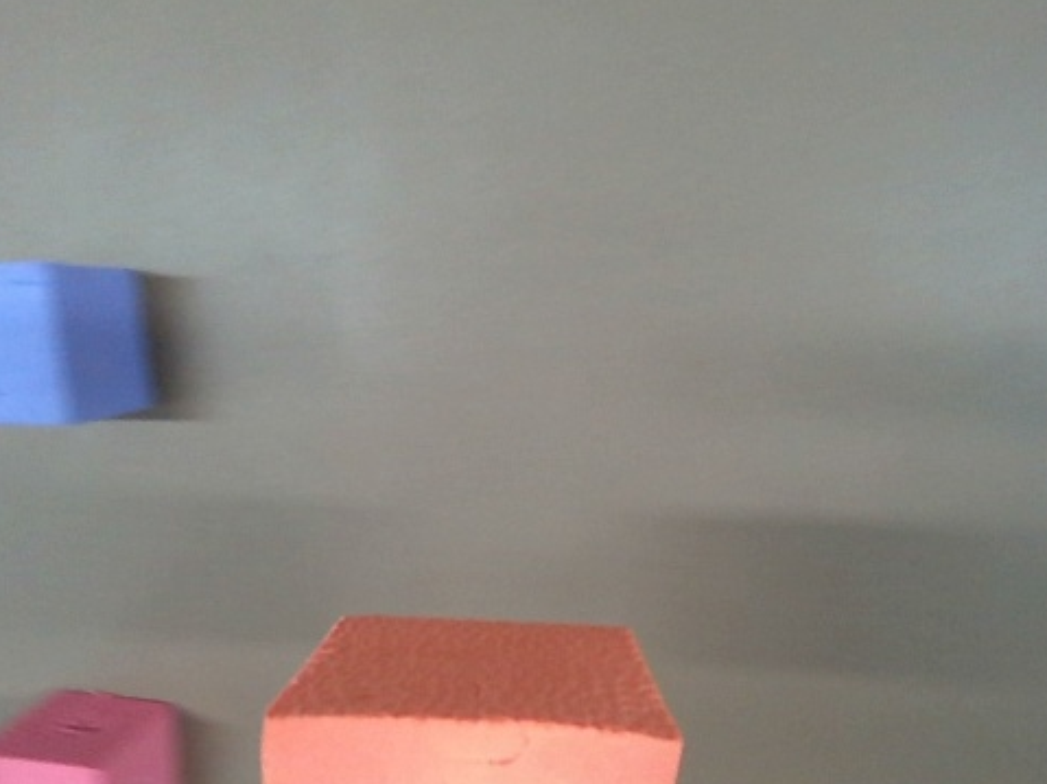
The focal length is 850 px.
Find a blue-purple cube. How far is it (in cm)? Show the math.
Position in the image: (42, 343)
Endpoints: (21, 263), (21, 422)
Span in pixels = 422 - 263 = 159 px
Actual span ≈ 5.7 cm
Distance = focal length * actual span / span in pixels = 850 * 5.7 / 159 = 30.5 cm
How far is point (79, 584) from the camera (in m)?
0.394
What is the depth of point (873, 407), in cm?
33.5
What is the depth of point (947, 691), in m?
0.361
